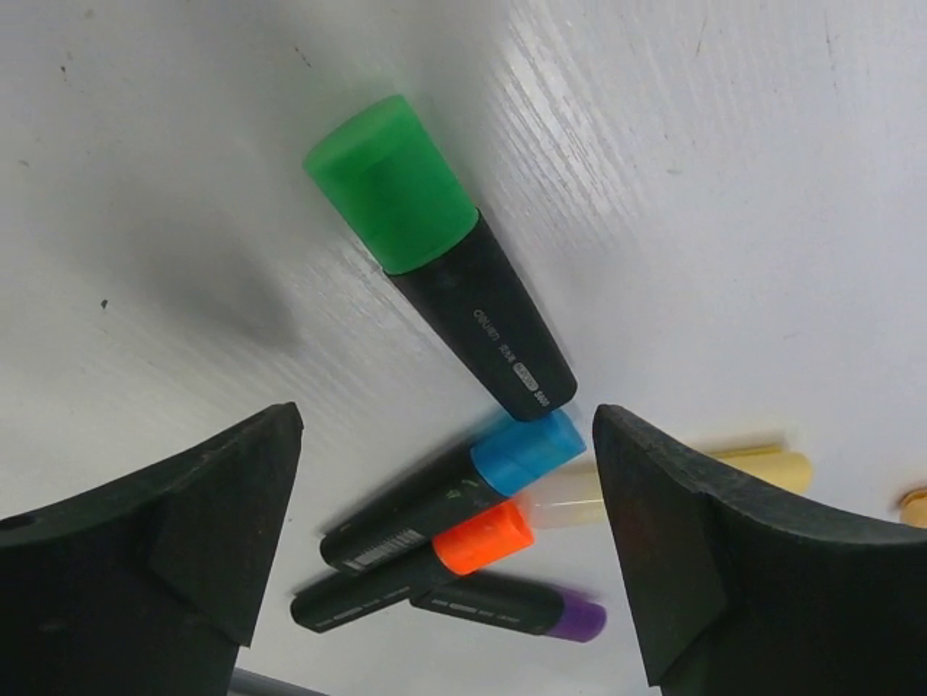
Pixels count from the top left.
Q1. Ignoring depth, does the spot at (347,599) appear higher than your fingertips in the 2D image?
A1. No.

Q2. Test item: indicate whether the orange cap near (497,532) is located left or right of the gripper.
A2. Right.

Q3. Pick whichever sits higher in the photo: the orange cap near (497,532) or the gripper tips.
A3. The gripper tips.

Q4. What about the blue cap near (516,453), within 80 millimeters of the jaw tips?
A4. Yes.

